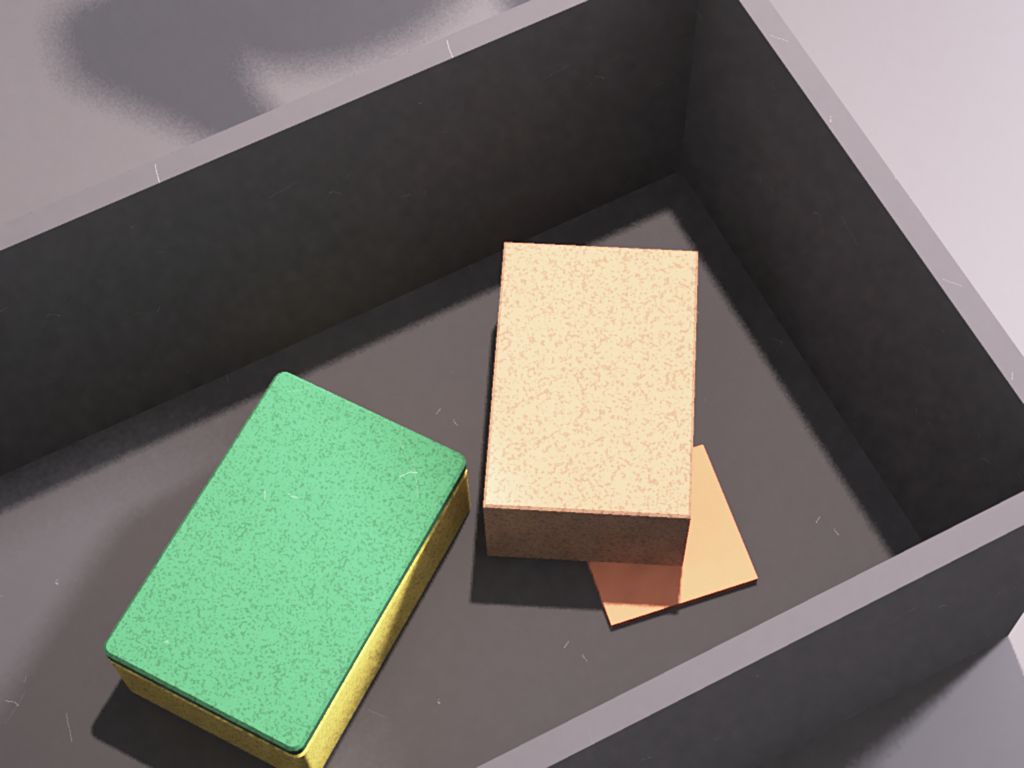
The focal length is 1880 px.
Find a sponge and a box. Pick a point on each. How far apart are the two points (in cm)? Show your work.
Sponge: pixel (292, 574), depth ~ 54.8 cm
Box: pixel (592, 405), depth ~ 56.3 cm
Gap in the image plane ~ 10.1 cm
Depth gap = 56.3 - 54.8 = 1.5 cm
Straight-line distance = sqrt(gap in the image plane**2 + depth gap**2) = sqrt(10.1**2 + 1.5**2) = 10.2 cm
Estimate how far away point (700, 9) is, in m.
0.57
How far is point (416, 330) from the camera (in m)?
0.62
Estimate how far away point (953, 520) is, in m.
0.56
